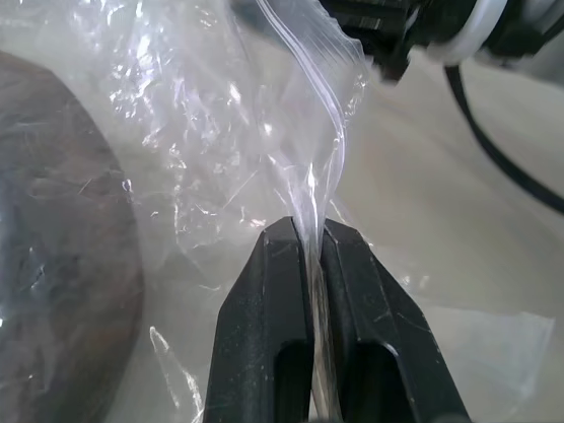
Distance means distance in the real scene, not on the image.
(1) Length of the straight line joining the spot at pixel (x=237, y=179) and the spot at pixel (x=201, y=250)? No need to be exact. Reply in plain English.
Solution: Estimated: 0.02 metres.
(2) Length of the straight line joining the spot at pixel (x=238, y=307) and the spot at pixel (x=301, y=311)? No need to be exact. Reply in plain English.
Solution: Estimated: 0.01 metres.
(3) Length of the straight line joining the spot at pixel (x=184, y=189) and the spot at pixel (x=259, y=266)? No need to be exact. Reply in plain English.
Solution: Estimated: 0.05 metres.
(4) What's the distance to the spot at pixel (x=201, y=250) from the camera position? No need to be exact. Reply in plain English.
Solution: Roughly 0.10 metres from the viewpoint.
(5) Tell me: the spot at pixel (x=196, y=272) or the spot at pixel (x=259, y=266), which is nearer the camera? Reply in plain English.
Solution: The spot at pixel (x=259, y=266), by the look of it.
(6) If I'm looking through this camera, how far away is the spot at pixel (x=237, y=179)? No need to be exact. Reply in plain English.
Solution: That's 0.11 metres.
(7) Does the spot at pixel (x=238, y=307) lie farther from the camera than the spot at pixel (x=184, y=189)? Yes or no?
Solution: no
(8) Where along the depth axis is the spot at pixel (x=301, y=311), counting from the camera? No need to be exact. Reply in plain English.
Solution: The spot at pixel (x=301, y=311) sits about 0.06 metres away.
